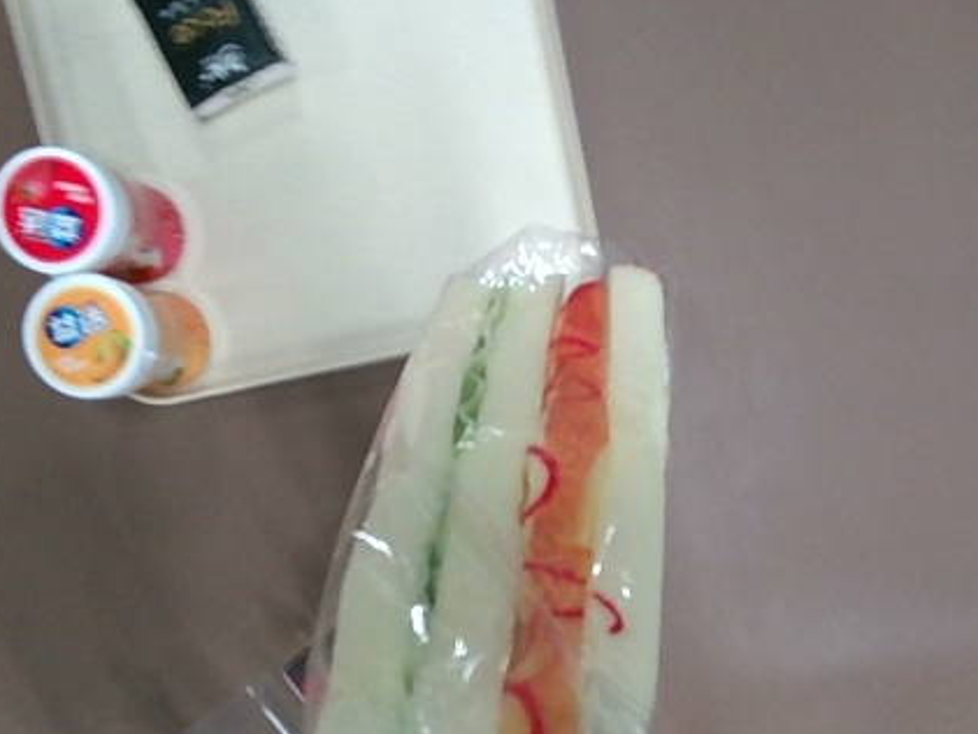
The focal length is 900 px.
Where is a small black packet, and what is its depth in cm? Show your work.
Location: (217, 47)
Opposite edges: (159, 48), (249, 0)
Span in pixels = sqrt((249 - 159)^2 + (48 - 0)^2) = 102 px
Actual span: about 4.9 cm
Depth = focal length * actual span / span in pixels = 900 * 4.9 / 102 = 43.2 cm
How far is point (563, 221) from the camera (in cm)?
45.8
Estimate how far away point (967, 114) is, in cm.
45.1
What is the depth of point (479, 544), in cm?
12.0
